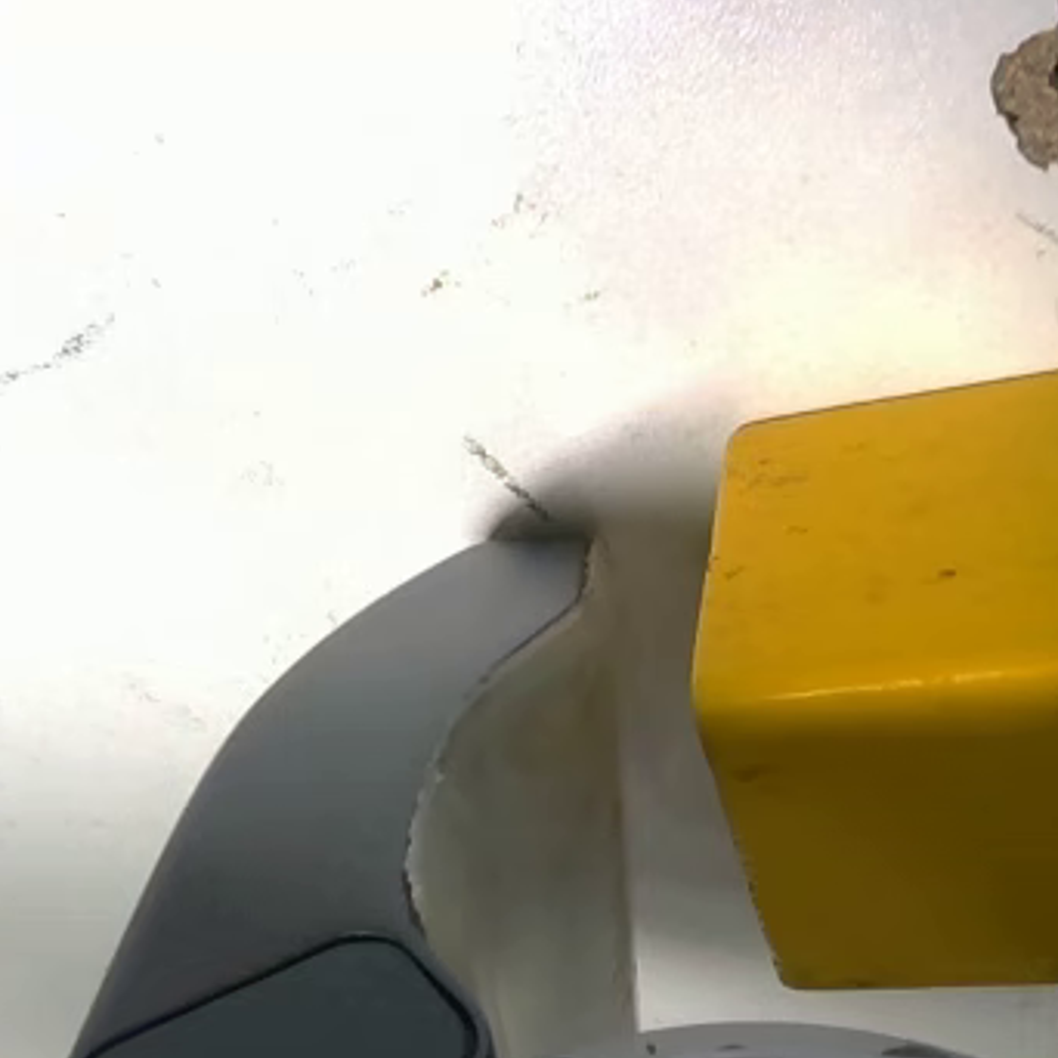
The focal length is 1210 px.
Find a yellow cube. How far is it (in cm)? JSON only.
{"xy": [976, 660], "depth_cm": 8.8}
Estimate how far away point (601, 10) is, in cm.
9.7
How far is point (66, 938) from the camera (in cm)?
21.0
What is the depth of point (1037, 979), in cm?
10.6
